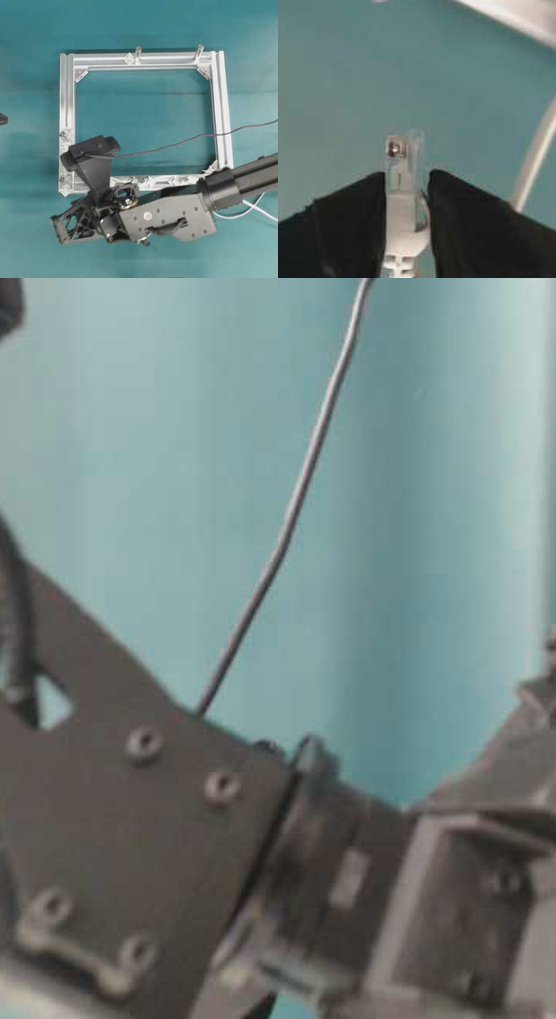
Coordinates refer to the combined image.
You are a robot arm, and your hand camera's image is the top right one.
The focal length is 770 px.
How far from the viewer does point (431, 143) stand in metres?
0.254

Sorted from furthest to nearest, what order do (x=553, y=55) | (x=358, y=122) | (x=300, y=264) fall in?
(x=358, y=122), (x=553, y=55), (x=300, y=264)

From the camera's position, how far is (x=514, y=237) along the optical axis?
0.104 m

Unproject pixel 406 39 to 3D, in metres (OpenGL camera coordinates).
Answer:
(-0.003, 0.032, -0.250)

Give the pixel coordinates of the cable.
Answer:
(544, 137)

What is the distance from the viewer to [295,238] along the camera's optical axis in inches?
4.01

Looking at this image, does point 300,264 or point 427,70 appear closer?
point 300,264

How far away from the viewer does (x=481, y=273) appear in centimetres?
9.1

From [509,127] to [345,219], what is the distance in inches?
5.35

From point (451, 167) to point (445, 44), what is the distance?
0.040m

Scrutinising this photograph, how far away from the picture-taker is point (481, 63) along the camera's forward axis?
0.793 feet

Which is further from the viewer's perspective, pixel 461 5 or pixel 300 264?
pixel 461 5

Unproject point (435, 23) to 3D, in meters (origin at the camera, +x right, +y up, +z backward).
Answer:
(0.006, 0.036, -0.245)

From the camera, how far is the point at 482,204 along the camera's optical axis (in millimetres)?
121

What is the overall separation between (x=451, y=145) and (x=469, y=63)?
28 mm

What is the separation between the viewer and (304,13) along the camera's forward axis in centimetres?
26.3

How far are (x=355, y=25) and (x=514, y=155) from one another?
0.067 m

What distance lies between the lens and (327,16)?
10.23 inches
